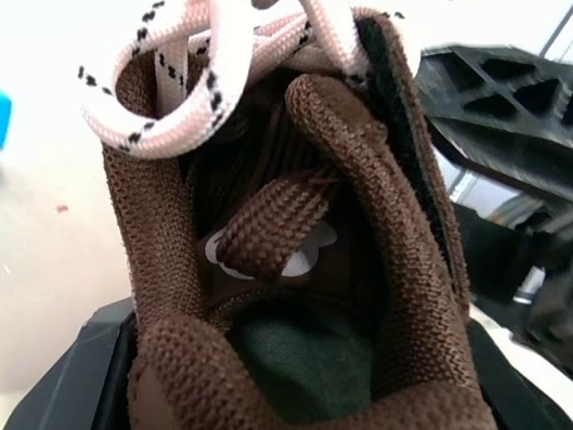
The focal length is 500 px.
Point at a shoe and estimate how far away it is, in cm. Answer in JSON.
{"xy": [307, 406], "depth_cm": 8.1}
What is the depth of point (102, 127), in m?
0.07
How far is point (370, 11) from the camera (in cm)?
6.9
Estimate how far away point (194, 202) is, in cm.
7.5
